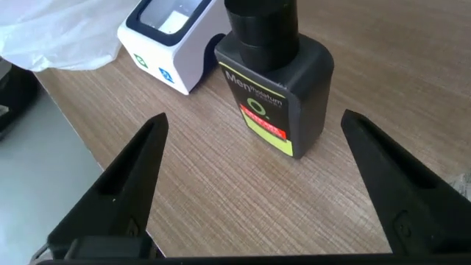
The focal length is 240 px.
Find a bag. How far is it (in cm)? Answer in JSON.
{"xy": [57, 32], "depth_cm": 27.4}
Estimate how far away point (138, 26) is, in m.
0.243
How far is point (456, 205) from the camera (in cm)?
6.9
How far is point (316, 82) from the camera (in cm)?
12.6
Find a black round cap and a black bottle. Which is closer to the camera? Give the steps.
Black round cap: pixel (262, 18), depth ~ 10.0 cm
Black bottle: pixel (277, 63), depth ~ 12.2 cm
Comparison: 10.0 < 12.2
Closer to the camera: black round cap
